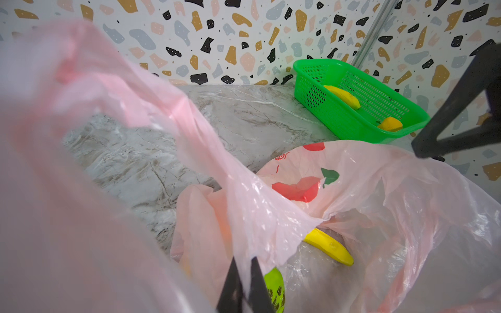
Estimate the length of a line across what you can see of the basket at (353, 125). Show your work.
True size: about 32.2 cm
Edge pixels: (295, 70), (402, 136)
Size in pixels = sqrt((402 - 295)^2 + (136 - 70)^2) = 126 px
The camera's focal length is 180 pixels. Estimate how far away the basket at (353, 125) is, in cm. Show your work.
Depth = focal length * true size / size in pixels = 180 * 32.2 / 126 = 46.0 cm
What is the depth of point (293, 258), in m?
0.285
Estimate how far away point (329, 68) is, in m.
0.649
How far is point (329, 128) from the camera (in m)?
0.522
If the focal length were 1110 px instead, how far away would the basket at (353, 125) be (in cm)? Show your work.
Depth = focal length * true size / size in pixels = 1110 * 32.2 / 126 = 283.7 cm
